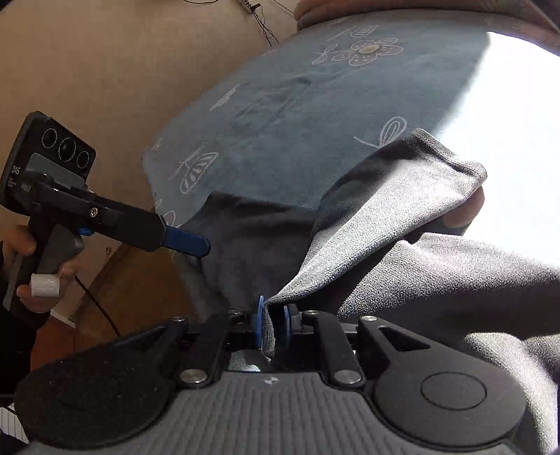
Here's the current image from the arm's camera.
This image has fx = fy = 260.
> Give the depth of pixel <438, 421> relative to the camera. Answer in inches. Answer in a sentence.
Pixel <438, 421> sits about 1.3 inches away.
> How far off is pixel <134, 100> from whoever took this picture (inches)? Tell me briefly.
Depth: 43.9 inches.
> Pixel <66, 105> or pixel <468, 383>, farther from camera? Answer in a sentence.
It would be pixel <66, 105>.
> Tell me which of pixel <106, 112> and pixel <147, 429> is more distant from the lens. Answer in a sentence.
Pixel <106, 112> is the farther one.
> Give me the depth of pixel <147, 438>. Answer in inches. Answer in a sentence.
Pixel <147, 438> sits about 1.3 inches away.
